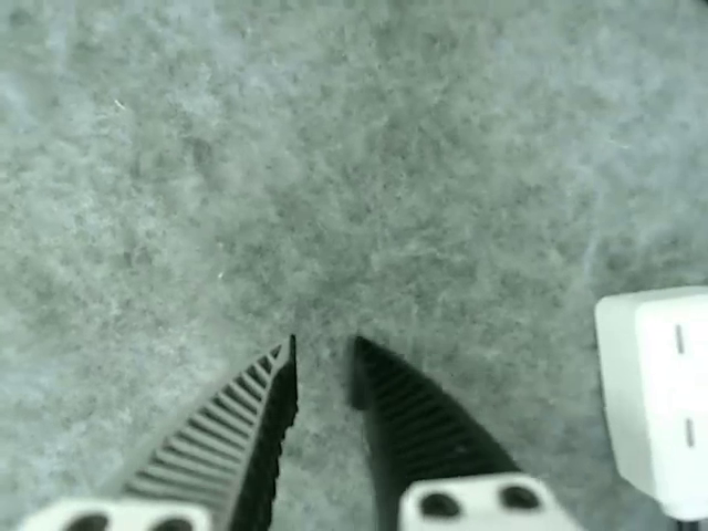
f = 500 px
distance from the spot at pixel (x=143, y=136) to the white outlet block @ (x=658, y=409) is roughly 12.7 cm
The depth at the spot at pixel (x=143, y=136) is 11.3 cm.
The distance from the camera to the spot at pixel (x=102, y=181) is 11.4 cm.
The white outlet block @ (x=658, y=409) has a depth from the camera of 10.8 cm.
Along the camera's viewing axis, the spot at pixel (x=459, y=145) is 11.5 cm out.
